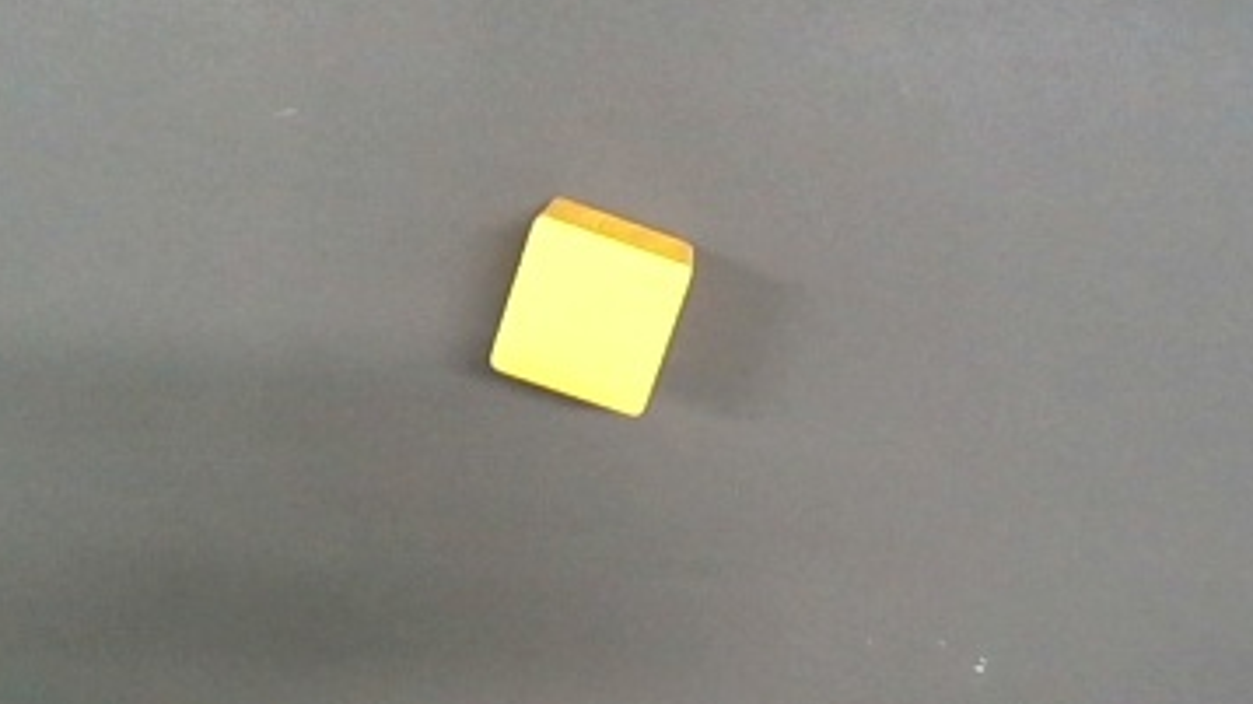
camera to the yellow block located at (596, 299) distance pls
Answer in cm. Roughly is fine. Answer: 41 cm
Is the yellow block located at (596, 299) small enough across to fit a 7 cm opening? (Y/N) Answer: Y
